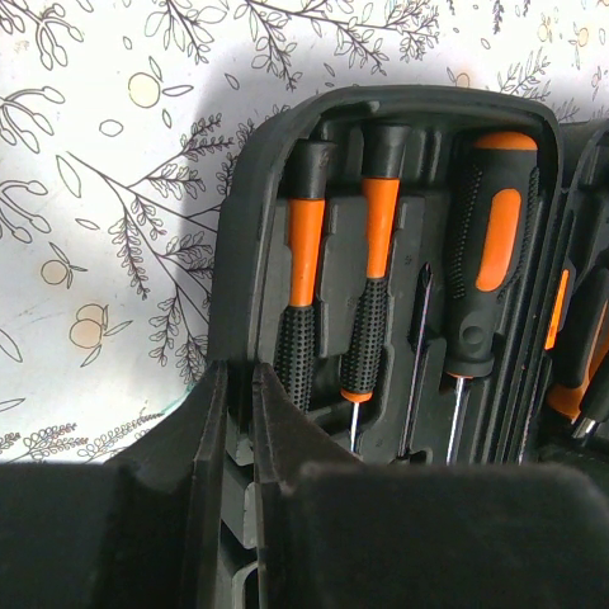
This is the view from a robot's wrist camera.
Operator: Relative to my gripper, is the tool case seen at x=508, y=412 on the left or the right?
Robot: Right, as far as I can tell.
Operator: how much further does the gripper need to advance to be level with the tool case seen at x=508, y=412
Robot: Estimated 2.8 cm.
